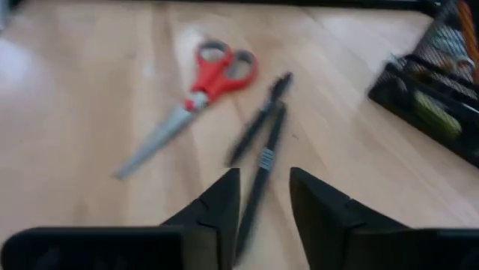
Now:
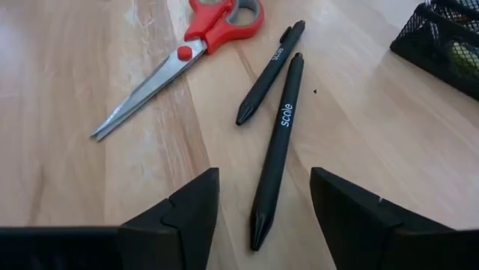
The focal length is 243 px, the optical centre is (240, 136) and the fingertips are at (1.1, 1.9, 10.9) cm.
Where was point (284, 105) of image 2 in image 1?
[267, 150]
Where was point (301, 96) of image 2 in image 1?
[282, 140]
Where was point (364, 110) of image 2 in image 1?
[335, 152]
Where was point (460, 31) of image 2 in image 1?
[422, 87]
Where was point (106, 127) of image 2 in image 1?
[127, 169]
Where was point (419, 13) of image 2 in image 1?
[389, 70]
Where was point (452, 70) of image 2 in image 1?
[419, 116]
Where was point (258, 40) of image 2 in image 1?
[251, 90]
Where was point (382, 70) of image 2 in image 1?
[357, 115]
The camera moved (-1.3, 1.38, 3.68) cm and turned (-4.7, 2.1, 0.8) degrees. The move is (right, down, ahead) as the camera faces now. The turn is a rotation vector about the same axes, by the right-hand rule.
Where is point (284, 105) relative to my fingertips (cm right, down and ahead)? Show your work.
Same point in image 1: (267, 150)
Lens distortion: small
With the camera's turn undone = (267, 150) rotated by (4.7, -2.1, -0.8) degrees = (258, 130)
Shift in x = 258 − 284 = -26 px
Pixels from centre = 258 − 240 = 18 px
Depth = (focal length × move right − pixels from centre × move ahead) / shift = (243 × (-1.3) − 18 × 3.68) / (-26) = (-315.9 − 66.24) / (-26) = -382.14 / (-26) = 14.7 cm
Right of the camera = (x − centre x) × depth / focal length = (284 − 240) × 14.7 / 243 = 2.7 cm
Down from the camera = (y − centre y) × depth / focal length = (105 − 136) × 14.7 / 243 = -1.9 cm
From the fingertips = (right, down, depth) − fingertips = (2.7, -1.9, 14.7) − (1.1, 1.9, 10.9) = (1.6, -3.8, 3.8) cm
If I closed now, would that point be between the fingertips? no
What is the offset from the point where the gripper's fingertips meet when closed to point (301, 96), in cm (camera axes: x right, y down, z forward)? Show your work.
Same point in image 1: (282, 140)
Lens distortion: small
With the camera's turn undone = (282, 140) rotated by (4.7, -2.1, -0.8) degrees = (273, 120)
Shift in x = 273 − 301 = -28 px
Pixels from centre = 273 − 240 = 33 px
Depth = (focal length × move right − pixels from centre × move ahead) / shift = (243 × (-1.3) − 33 × 3.68) / (-28) = (-315.9 − 121.44) / (-28) = -437.34 / (-28) = 15.6 cm
Right of the camera = (x − centre x) × depth / focal length = (301 − 240) × 15.6 / 243 = 3.9 cm
Down from the camera = (y − centre y) × depth / focal length = (96 − 136) × 15.6 / 243 = -2.6 cm
From the fingertips = (right, down, depth) − fingertips = (3.9, -2.6, 15.6) − (1.1, 1.9, 10.9) = (2.8, -4.5, 4.7) cm
If I closed now, would that point be between the fingertips? no
